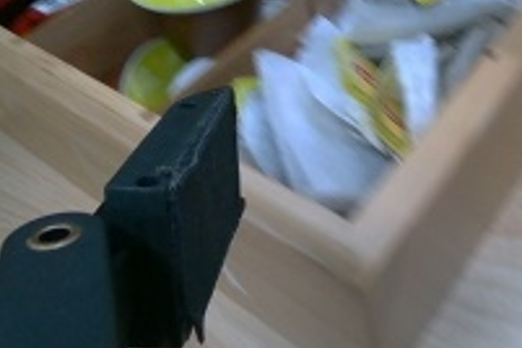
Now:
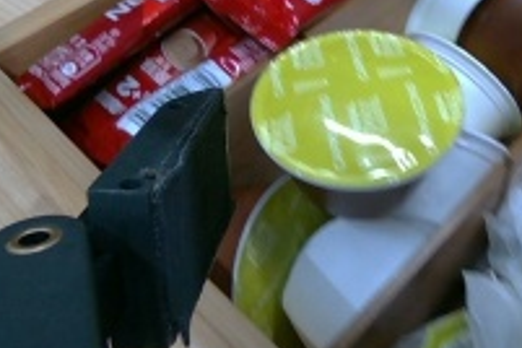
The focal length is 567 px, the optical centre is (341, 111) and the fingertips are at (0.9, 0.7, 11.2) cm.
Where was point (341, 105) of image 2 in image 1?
out of view
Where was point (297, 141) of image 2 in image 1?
out of view
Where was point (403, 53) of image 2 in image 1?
out of view
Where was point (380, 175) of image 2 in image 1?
[210, 0]
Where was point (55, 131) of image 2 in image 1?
out of view
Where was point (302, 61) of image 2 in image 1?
out of view
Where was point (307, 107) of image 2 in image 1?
out of view
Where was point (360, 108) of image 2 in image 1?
out of view
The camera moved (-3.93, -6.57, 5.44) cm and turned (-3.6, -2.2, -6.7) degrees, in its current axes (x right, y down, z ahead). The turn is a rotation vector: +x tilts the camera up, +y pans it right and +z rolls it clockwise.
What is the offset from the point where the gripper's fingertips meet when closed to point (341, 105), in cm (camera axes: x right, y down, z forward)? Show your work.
Same point in image 1: out of view, so can't triangulate
Depth ≈ 13.9 cm
Right of the camera = (x − centre x) × depth / focal length = (341 − 341) × 13.9 / 567 = 0.0 cm
Down from the camera = (y − centre y) × depth / focal length = (105 − 111) × 13.9 / 567 = -0.1 cm
Offset = (right, down, depth) − fingertips = (0.0, -0.1, 13.9) − (0.9, 0.7, 11.2) = (-0.9, -0.8, 2.7) cm
Between the fingers? no
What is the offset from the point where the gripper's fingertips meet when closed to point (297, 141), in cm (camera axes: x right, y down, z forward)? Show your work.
Same point in image 1: out of view, so can't triangulate
Depth ≈ 13.3 cm
Right of the camera = (x − centre x) × depth / focal length = (297 − 341) × 13.3 / 567 = -1.0 cm
Down from the camera = (y − centre y) × depth / focal length = (141 − 111) × 13.3 / 567 = 0.7 cm
Offset = (right, down, depth) − fingertips = (-1.0, 0.7, 13.3) − (0.9, 0.7, 11.2) = (-1.9, 0.0, 2.1) cm
Between the fingers? no
